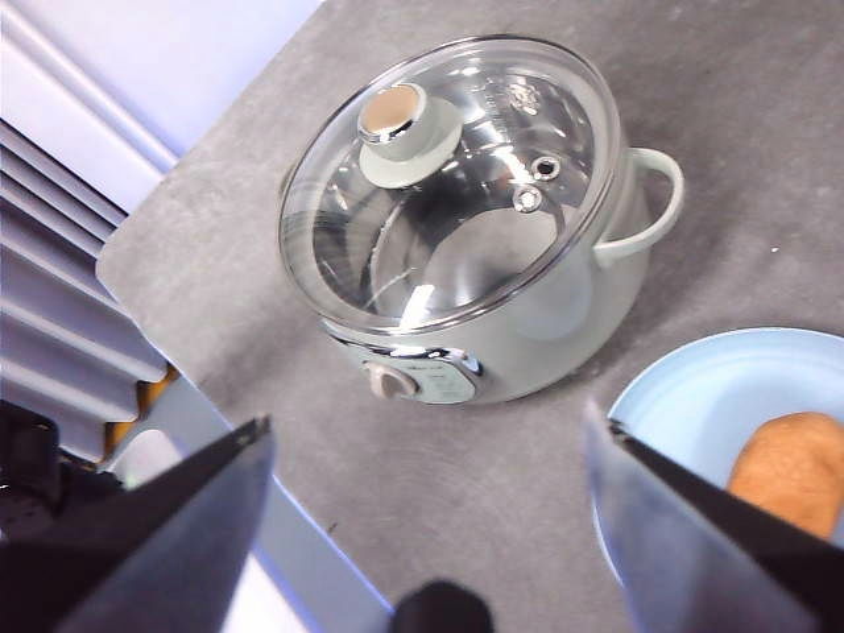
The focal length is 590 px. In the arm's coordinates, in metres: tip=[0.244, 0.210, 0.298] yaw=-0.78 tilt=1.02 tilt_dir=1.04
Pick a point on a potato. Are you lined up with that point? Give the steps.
Potato: at (790, 467)
Spot straight below the gripper: (606, 615)
Gap right in the picture ~ 0.107 m
Gap up in the picture ~ 0.052 m
Picture right, in the arm's axes = (cos(yaw), sin(yaw)) = (cos(-0.78), sin(-0.78)) = (0.711, -0.703)
Picture up, in the arm's axes = (-sin(yaw), cos(yaw)) = (0.703, 0.711)
Move = gap right * picture right + gap up * picture up = 0.107 * (0.711, -0.703) + 0.052 * (0.703, 0.711) = (0.113, -0.038) m
New position = tip + move = (0.244, 0.210) + (0.113, -0.038) = (0.357, 0.172) m
Length of the move = sqrt(0.113**2 + (-0.038)**2) = 0.119 m
Lined up (within 0.02 m)? 0.119 >= 0.02, so no
